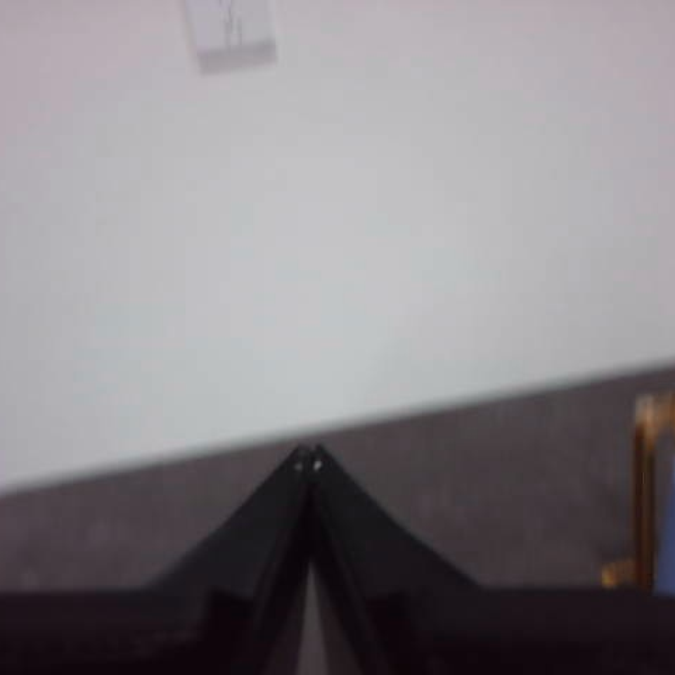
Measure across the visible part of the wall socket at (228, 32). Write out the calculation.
Physical span ≈ 8.9 cm
Endpoints: (188, 38), (272, 26)
Span in the image = √((272 - 188)² + (38 - 26)²) = 85 px
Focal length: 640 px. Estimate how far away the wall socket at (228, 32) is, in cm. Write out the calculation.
Distance = focal length × physical span / span in the image = 640 × 8.9 / 85 = 67.0 cm
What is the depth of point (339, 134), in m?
0.712
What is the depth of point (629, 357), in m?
0.827
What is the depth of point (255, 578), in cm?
8.1
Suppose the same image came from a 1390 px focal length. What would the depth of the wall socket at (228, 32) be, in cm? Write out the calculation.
Distance = focal length × physical span / span in the image = 1390 × 8.9 / 85 = 145.5 cm
